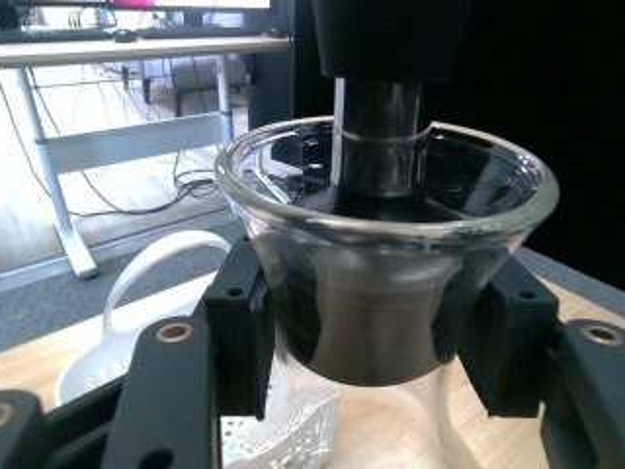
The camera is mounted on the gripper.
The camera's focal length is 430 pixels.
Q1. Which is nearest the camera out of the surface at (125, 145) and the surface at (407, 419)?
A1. the surface at (407, 419)

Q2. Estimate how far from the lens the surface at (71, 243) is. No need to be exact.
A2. approximately 1.6 metres

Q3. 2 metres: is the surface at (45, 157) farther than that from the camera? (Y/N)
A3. N

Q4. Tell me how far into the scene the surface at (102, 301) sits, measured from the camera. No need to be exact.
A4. approximately 1.4 metres

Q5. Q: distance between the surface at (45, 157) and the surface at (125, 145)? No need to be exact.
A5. approximately 0.3 metres

